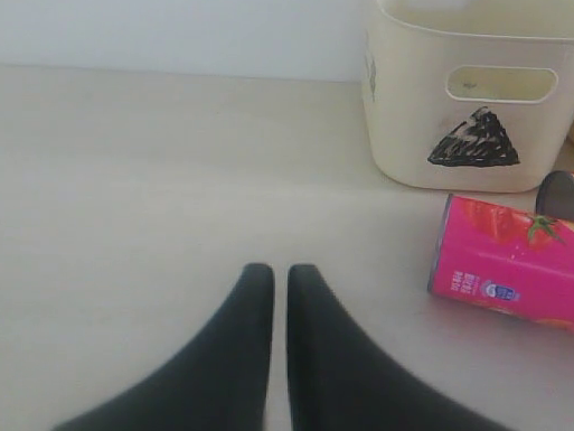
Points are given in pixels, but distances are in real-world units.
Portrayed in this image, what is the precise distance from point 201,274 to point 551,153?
30.5 cm

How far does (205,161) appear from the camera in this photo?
1.653ft

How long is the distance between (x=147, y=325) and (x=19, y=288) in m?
0.093

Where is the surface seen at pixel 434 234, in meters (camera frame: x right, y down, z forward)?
(0.116, 0.015, 0.434)

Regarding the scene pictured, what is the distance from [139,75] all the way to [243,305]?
60.9cm

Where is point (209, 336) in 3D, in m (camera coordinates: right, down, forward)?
(-0.012, 0.018, 0.086)

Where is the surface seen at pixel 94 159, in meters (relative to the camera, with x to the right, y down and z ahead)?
(-0.174, -0.051, 0.499)

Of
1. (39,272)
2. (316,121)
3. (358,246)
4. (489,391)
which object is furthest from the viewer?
(316,121)

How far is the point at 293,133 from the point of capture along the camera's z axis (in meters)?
0.554

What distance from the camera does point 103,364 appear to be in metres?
0.328

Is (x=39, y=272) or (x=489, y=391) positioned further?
(x=39, y=272)

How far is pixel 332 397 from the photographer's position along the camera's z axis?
0.068 metres

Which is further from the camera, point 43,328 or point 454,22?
point 454,22

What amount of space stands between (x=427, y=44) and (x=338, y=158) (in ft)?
0.502

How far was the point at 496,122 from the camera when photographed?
433mm

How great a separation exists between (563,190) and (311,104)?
29.3 cm

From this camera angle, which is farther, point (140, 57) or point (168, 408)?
point (140, 57)

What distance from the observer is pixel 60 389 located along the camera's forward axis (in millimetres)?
314

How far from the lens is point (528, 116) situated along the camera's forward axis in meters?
0.429

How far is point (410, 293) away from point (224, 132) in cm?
26.2

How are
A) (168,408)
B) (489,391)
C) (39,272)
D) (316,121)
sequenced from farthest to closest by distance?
(316,121) → (39,272) → (489,391) → (168,408)

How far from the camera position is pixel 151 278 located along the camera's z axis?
383 mm

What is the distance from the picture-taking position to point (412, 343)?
1.143 ft
